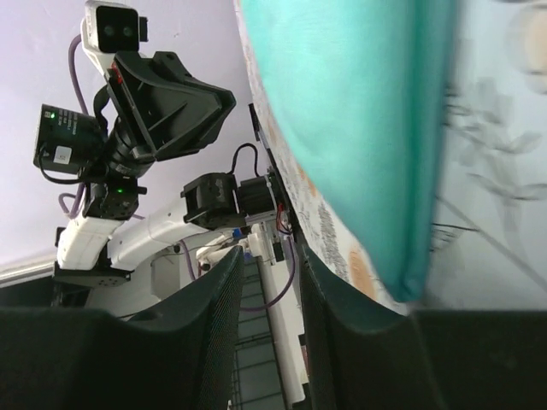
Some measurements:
1. How big is the sideways gap from the hand to the teal cloth at 354,70, and which way, in cm?
right: 2.1
